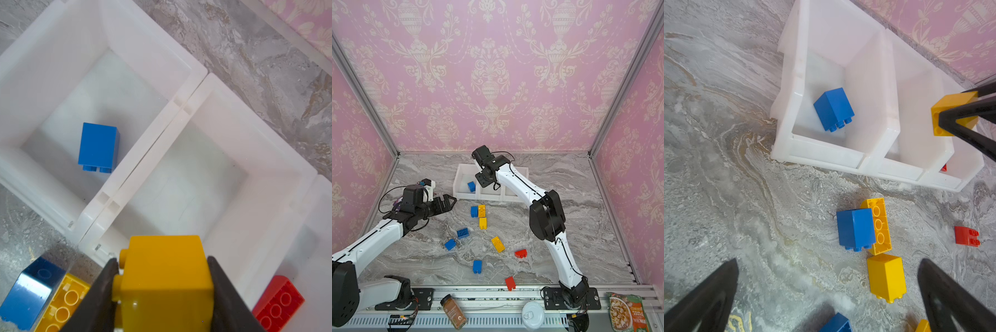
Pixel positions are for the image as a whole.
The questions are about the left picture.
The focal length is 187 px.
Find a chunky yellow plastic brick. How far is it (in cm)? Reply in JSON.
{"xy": [164, 284], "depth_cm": 7.5}
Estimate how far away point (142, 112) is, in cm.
21.8
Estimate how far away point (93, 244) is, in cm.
15.7
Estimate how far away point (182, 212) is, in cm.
21.7
